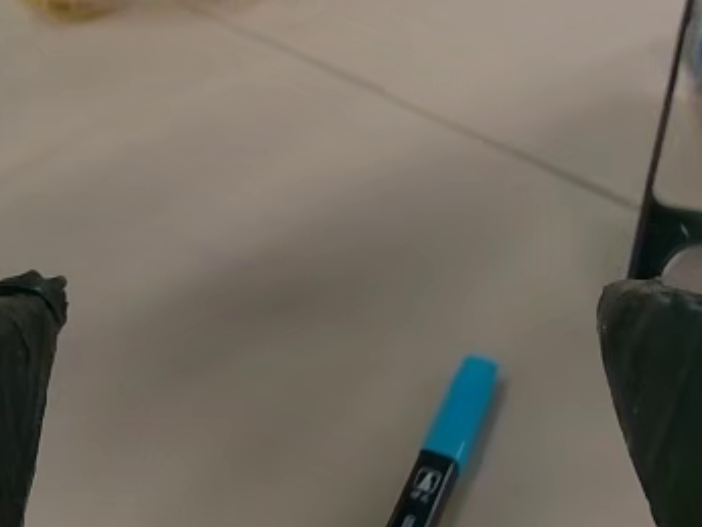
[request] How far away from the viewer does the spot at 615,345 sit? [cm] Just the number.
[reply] 10.0
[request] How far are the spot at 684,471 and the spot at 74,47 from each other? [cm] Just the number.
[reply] 35.7
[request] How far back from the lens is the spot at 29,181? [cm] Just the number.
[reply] 28.9
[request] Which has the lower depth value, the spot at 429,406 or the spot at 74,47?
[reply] spot at 429,406
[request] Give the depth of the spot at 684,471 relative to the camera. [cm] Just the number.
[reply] 8.5
